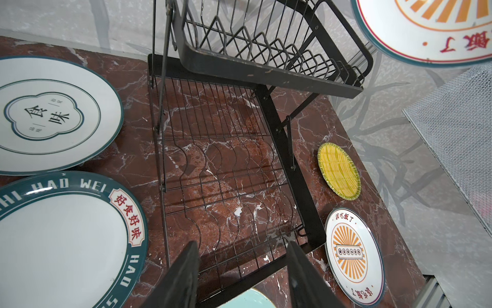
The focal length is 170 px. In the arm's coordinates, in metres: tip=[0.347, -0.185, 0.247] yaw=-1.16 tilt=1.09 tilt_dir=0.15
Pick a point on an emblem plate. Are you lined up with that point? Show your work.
Emblem plate: pixel (50, 115)
Going straight down, the gripper lands at: (178, 263)
Offset right in the picture ≈ -0.235 m
Offset up in the picture ≈ 0.187 m
Picture right, in the arm's axes = (cos(yaw), sin(yaw)) = (cos(-1.16), sin(-1.16)) = (0.399, -0.917)
Picture up, in the arm's axes = (-sin(yaw), cos(yaw)) = (0.917, 0.399)
Move = offset right × picture right + offset up × picture up = -0.235 × (0.399, -0.917) + 0.187 × (0.917, 0.399) = (0.078, 0.290) m
Target = tip + move = (0.347, -0.185) + (0.078, 0.290) = (0.425, 0.105) m
Distance to move = √(0.078² + 0.290²) = 0.300 m
Lined up (within 0.02 m)? 0.300 ≥ 0.02, so no
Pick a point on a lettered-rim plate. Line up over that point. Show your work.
Lettered-rim plate: pixel (61, 240)
Going straight down, the gripper lands at: (178, 263)
Offset right in the picture ≈ -0.151 m
Offset up in the picture ≈ 0.022 m
Picture right, in the arm's axes = (cos(yaw), sin(yaw)) = (cos(-1.16), sin(-1.16)) = (0.399, -0.917)
Picture up, in the arm's axes = (-sin(yaw), cos(yaw)) = (0.917, 0.399)
Move = offset right × picture right + offset up × picture up = -0.151 × (0.399, -0.917) + 0.022 × (0.917, 0.399) = (-0.040, 0.147) m
Target = tip + move = (0.347, -0.185) + (-0.040, 0.147) = (0.307, -0.038) m
Distance to move = √((-0.040)² + 0.147²) = 0.152 m
Lined up already (within 0.02 m)? 0.152 ≥ 0.02, so no
